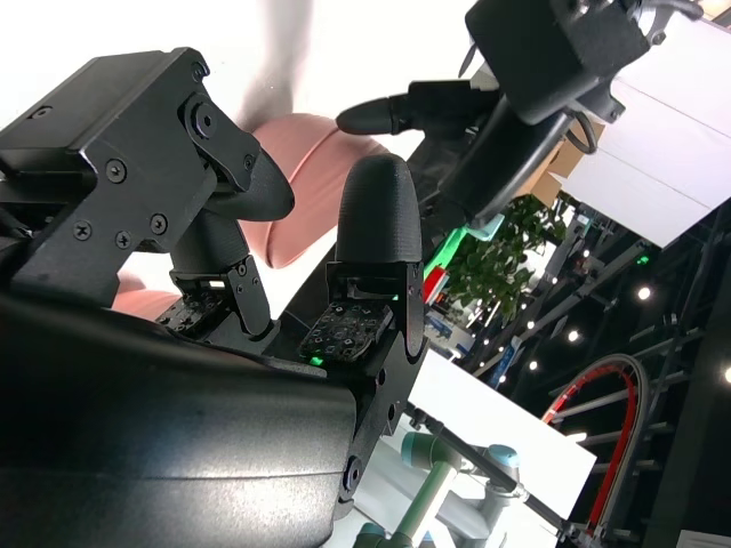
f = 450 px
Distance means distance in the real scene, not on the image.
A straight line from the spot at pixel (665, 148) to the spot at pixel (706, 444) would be 7.7 ft long.
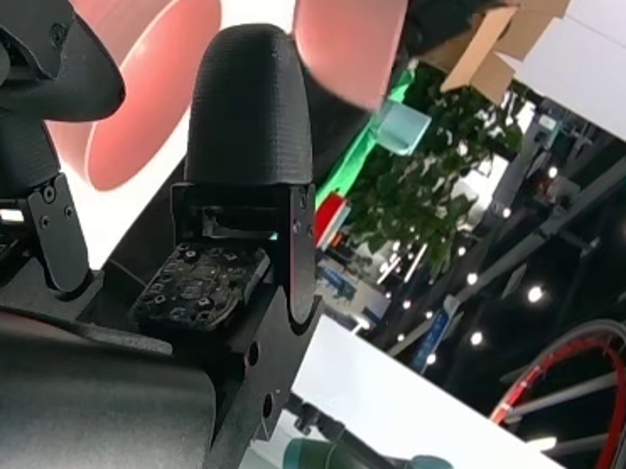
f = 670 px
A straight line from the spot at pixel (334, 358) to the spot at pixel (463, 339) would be 11.9 ft long.
